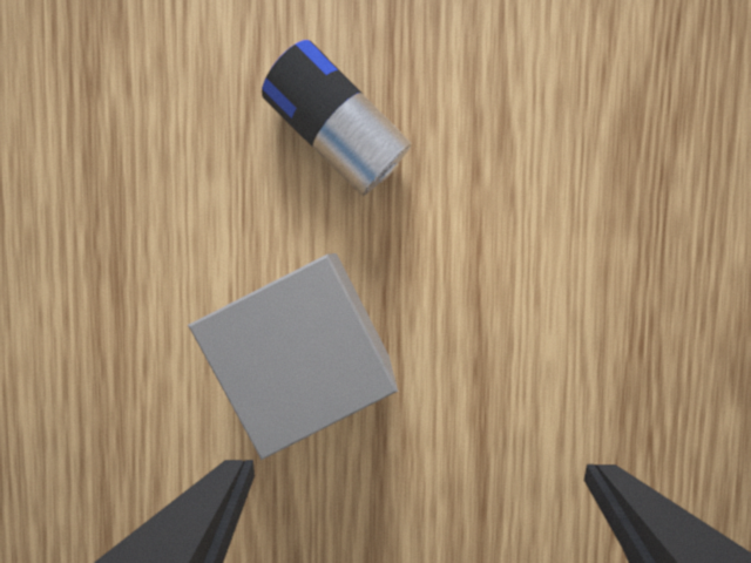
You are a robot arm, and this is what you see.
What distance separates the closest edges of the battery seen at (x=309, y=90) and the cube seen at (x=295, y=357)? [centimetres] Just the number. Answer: 2.3
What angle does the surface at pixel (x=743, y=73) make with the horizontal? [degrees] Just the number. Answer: 0
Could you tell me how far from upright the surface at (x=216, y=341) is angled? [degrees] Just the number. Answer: 90
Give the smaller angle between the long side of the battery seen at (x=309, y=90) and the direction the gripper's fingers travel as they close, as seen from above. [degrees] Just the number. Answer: 44
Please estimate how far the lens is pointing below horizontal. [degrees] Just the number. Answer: 86
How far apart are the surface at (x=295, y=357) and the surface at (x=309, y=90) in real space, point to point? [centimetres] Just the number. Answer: 8.6
